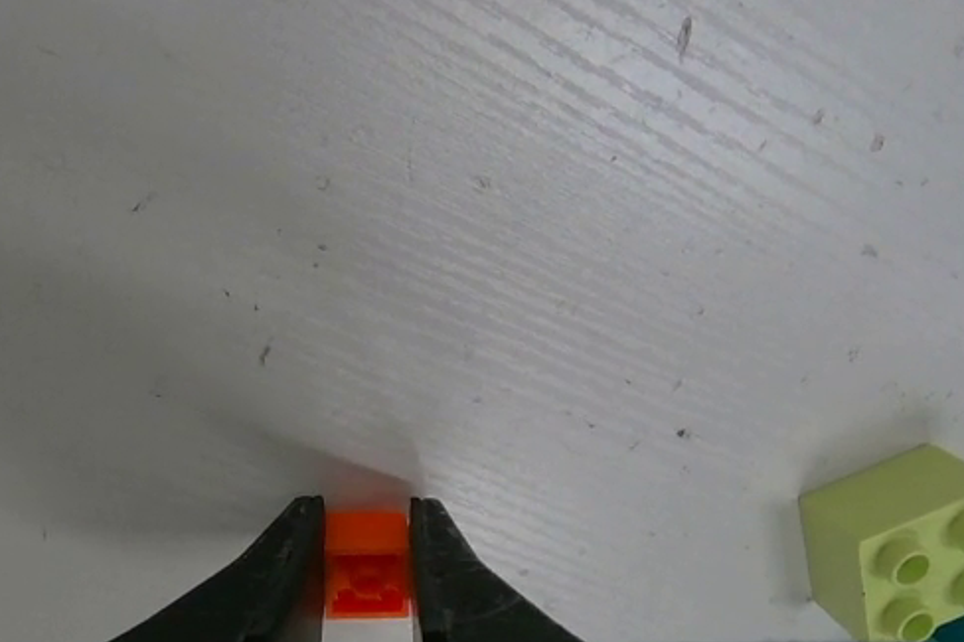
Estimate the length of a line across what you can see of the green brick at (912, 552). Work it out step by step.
True size ≈ 3.6 cm
Edges: (878, 465), (941, 625)
Size in pixels = √((941 − 878)² + (625 − 465)²) = 172 px
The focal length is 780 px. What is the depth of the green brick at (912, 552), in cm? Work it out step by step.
Distance from the camera = focal length × true size / size in pixels = 780 × 3.6 / 172 = 16.3 cm
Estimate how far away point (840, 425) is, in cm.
16.2
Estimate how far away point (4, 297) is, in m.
0.126
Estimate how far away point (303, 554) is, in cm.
12.1
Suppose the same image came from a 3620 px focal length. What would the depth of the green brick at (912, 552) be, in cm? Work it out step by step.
Distance from the camera = focal length × true size / size in pixels = 3620 × 3.6 / 172 = 75.8 cm
